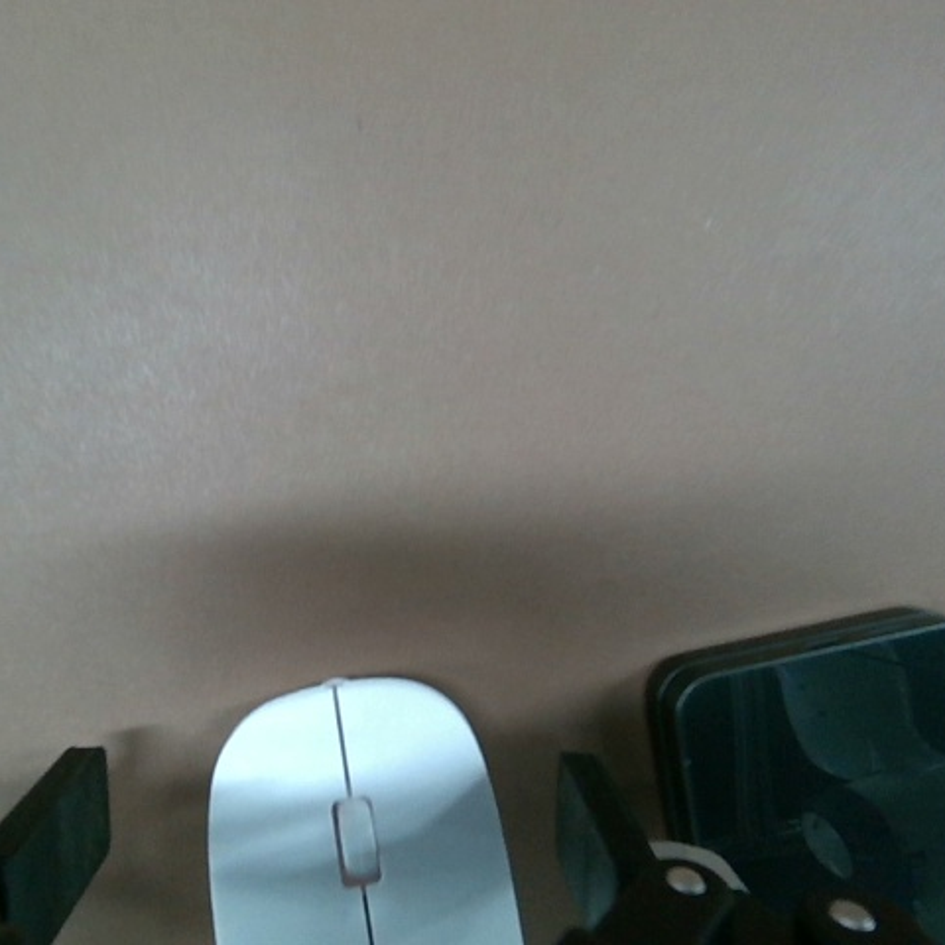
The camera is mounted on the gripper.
Which ways, and how much each, should the gripper shift so its fingertips land on the mouse at 359,829, in millimeters?
=> right 6 millimeters / down 7 millimeters / back 12 millimeters
